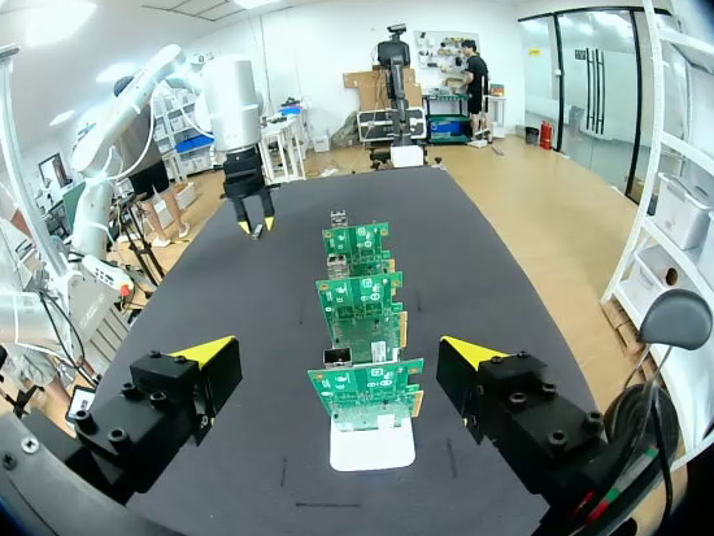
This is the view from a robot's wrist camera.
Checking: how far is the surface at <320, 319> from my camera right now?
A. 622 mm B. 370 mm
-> B
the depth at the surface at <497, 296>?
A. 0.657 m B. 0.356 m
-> B
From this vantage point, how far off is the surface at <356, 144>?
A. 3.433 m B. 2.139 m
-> A
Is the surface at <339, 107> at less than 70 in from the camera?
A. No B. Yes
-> A
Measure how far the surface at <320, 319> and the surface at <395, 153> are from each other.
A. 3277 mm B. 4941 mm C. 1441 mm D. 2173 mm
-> D
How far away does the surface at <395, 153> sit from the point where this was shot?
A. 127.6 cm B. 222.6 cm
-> B
